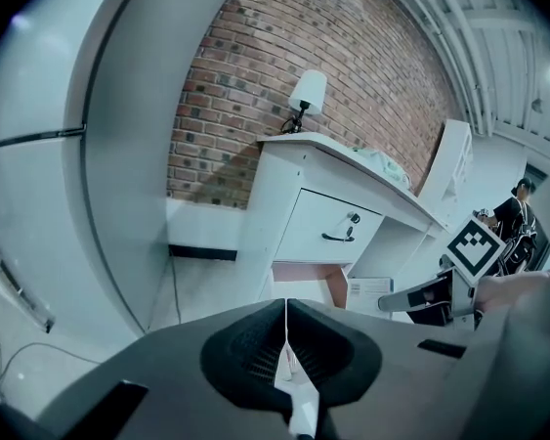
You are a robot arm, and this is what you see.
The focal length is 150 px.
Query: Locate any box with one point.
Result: (367, 295)
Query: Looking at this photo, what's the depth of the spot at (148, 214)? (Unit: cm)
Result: 50.2 cm
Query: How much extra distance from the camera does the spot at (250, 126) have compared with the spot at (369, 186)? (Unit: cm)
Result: 35.3 cm
